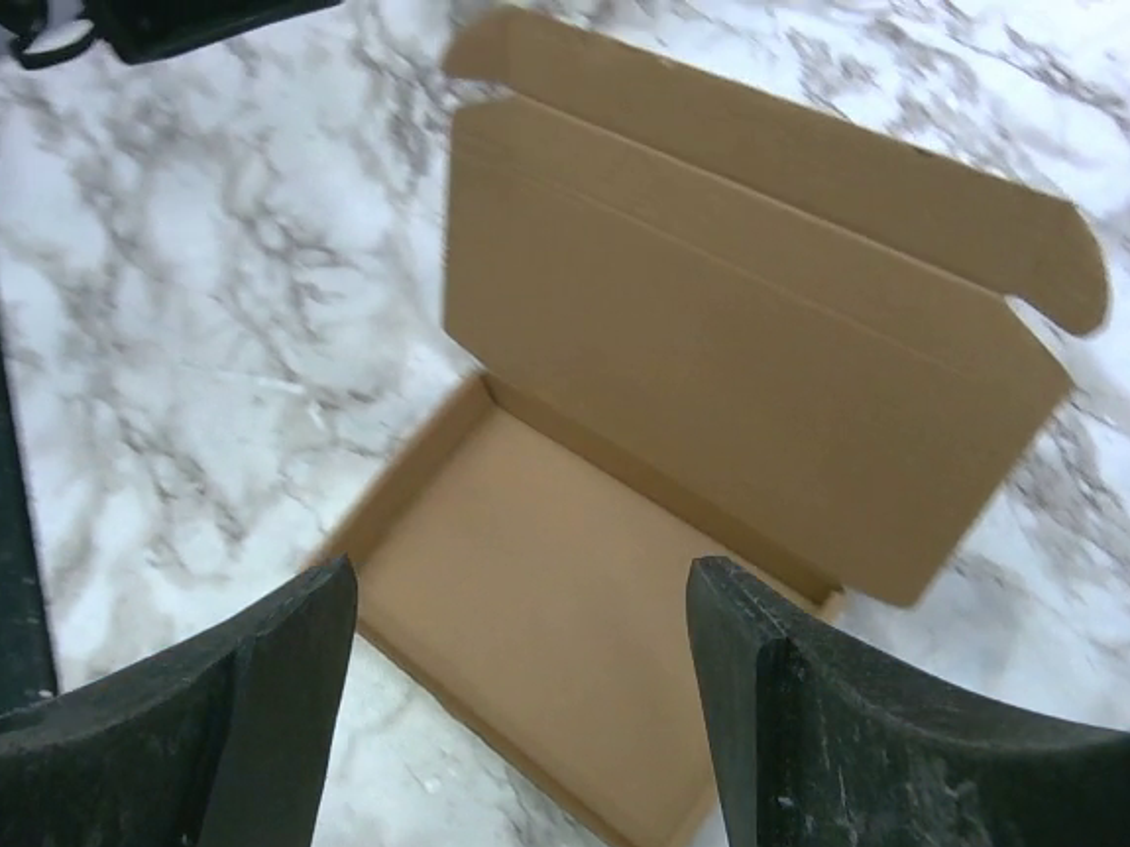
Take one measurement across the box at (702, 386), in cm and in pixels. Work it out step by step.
Physical size ≈ 27.2 cm
Opposite edges: (554, 797), (803, 108)
Apparent size = sqrt((803 - 554)^2 + (797 - 108)^2) = 733 px
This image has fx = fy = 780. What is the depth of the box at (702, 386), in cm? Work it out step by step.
Distance from the camera = focal length * physical size / apparent size = 780 * 27.2 / 733 = 28.9 cm
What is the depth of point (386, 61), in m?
0.541
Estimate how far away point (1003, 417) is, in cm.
23.1
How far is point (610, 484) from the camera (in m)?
0.376
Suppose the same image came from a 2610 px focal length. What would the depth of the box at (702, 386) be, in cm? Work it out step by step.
Distance from the camera = focal length * physical size / apparent size = 2610 * 27.2 / 733 = 96.9 cm
